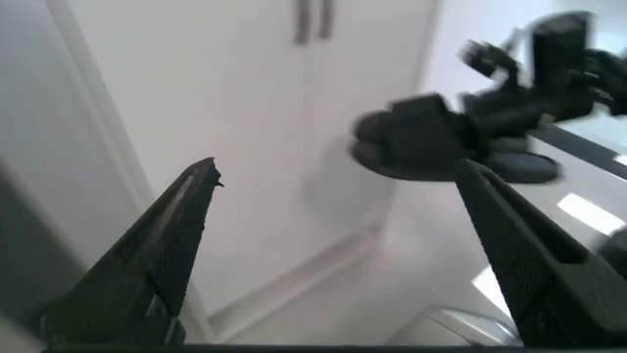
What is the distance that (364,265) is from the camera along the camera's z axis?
904 mm

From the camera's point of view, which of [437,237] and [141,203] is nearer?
[141,203]

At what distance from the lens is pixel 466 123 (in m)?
0.411

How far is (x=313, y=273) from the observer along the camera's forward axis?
0.855m

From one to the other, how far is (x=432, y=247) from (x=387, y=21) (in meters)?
0.674

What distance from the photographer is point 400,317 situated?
0.806 meters

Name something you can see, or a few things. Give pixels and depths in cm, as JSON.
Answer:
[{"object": "black slippers", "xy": [430, 137], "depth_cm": 41.1}]

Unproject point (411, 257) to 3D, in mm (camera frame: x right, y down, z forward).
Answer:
(292, 222, 929)

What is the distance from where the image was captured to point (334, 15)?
1.528 ft

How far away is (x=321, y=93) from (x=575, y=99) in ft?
1.099

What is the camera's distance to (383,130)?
17.45 inches

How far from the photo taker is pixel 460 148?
396mm

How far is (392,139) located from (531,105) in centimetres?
16.9

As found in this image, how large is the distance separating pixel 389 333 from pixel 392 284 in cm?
13.2

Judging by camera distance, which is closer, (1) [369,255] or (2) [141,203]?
(2) [141,203]

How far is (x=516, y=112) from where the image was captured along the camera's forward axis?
0.388 metres

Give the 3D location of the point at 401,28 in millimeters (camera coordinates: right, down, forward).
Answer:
(158, -271, 562)
